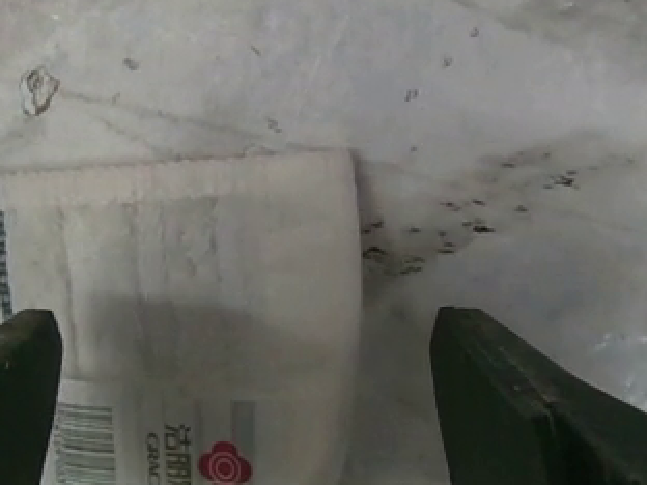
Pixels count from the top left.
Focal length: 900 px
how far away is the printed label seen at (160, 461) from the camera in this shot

16.8 centimeters

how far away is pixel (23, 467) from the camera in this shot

12.5 centimeters

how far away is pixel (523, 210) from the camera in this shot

14.8 centimeters

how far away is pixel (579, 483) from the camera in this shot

8.4 centimeters

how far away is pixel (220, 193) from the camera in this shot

15.3 centimeters

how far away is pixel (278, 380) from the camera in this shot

16.0 centimeters

